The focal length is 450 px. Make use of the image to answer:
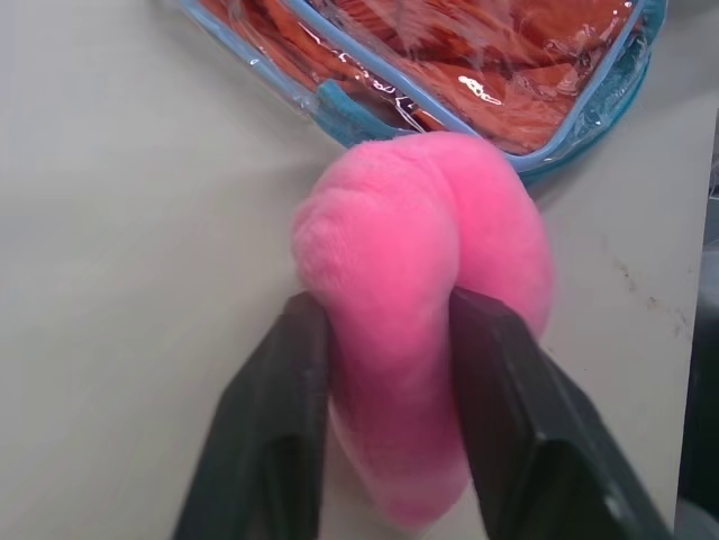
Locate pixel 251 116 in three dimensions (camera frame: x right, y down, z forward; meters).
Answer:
(-0.042, -0.060, 0.170)

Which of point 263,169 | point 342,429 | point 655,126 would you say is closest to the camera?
point 342,429

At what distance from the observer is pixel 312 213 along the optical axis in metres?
0.09

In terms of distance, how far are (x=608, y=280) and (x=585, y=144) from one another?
0.187 ft

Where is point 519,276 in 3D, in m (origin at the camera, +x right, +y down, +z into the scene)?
(0.036, 0.001, 0.099)

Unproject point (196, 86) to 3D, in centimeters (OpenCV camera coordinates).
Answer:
(-6.4, -7.2, 17.1)

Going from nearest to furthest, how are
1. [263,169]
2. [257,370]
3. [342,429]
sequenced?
[257,370], [342,429], [263,169]

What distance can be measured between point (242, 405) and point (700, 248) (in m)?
0.23

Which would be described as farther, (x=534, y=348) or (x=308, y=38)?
(x=308, y=38)

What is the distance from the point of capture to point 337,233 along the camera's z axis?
0.08m

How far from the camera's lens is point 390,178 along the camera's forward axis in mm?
84

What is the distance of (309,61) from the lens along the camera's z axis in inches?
6.40

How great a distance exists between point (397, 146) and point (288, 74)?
0.302ft

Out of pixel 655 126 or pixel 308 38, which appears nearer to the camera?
pixel 308 38

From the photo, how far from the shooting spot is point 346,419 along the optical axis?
0.09 metres

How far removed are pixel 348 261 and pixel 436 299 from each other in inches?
0.67

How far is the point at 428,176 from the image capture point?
0.09 metres

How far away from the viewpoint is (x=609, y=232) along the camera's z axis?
19.3cm

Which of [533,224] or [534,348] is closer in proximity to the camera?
[534,348]

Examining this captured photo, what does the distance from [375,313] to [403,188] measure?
0.081 feet

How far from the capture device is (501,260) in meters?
0.10

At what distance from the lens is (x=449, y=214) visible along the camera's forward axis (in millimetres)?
89
